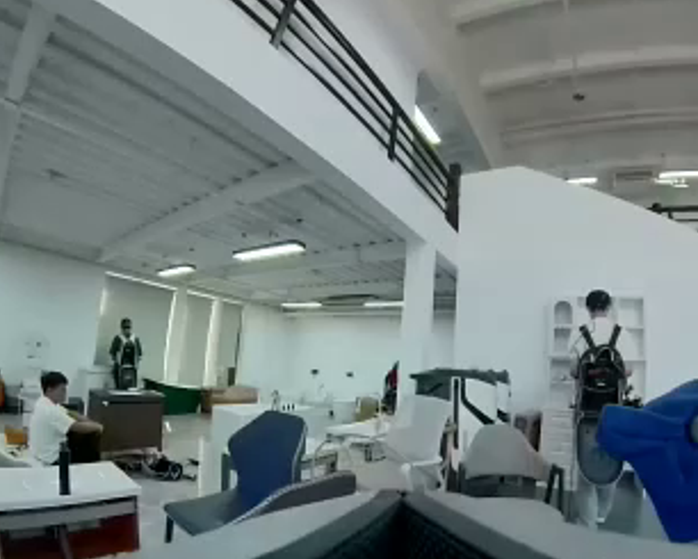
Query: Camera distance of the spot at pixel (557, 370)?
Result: Close to 300 cm.
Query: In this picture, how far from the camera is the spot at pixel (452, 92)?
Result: Estimated at 446 cm.
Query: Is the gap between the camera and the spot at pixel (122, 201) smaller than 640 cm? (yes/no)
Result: Yes.
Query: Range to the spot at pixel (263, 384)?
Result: I'd estimate 631 cm.
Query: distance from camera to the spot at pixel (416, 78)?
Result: It's 415 cm away.
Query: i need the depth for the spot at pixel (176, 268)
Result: It's 526 cm away.
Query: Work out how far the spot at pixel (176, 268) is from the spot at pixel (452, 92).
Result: That's roughly 483 cm.
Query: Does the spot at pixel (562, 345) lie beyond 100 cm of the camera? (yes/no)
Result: Yes.
